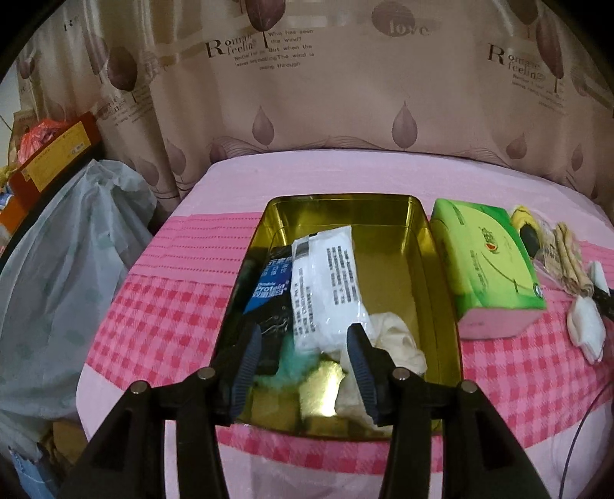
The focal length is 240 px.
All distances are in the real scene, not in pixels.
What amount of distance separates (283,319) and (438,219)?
0.574 ft

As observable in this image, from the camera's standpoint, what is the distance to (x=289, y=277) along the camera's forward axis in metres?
0.211

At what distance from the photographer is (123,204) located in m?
0.593

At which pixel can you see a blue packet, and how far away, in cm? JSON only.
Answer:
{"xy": [273, 286], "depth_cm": 20.7}

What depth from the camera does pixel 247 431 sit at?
0.502 ft

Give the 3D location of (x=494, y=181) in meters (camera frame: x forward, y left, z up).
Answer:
(0.320, -0.368, 0.159)

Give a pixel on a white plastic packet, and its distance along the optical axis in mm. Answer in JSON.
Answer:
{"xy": [326, 288], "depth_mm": 176}

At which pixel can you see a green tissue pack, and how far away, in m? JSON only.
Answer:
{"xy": [487, 261], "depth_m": 0.147}

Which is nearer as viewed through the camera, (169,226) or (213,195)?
(169,226)

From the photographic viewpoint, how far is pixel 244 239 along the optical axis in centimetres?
30.6

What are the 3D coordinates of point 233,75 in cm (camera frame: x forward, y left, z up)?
(34.6, 14.2, 38.0)

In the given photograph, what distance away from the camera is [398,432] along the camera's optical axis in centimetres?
4.9

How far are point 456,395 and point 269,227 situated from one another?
0.786ft

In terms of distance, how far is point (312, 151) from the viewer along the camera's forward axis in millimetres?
446

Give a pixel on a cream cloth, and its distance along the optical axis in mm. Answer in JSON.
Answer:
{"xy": [391, 341], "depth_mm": 159}

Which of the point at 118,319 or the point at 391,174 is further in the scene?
the point at 391,174

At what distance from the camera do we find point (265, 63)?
313mm

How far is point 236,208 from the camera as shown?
35.7cm

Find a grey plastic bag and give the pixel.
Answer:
(57,276)

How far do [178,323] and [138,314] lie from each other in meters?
0.074

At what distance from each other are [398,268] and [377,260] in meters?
0.024

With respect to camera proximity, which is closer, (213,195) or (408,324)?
(408,324)

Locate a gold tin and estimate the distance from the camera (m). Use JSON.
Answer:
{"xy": [441, 276], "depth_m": 0.175}
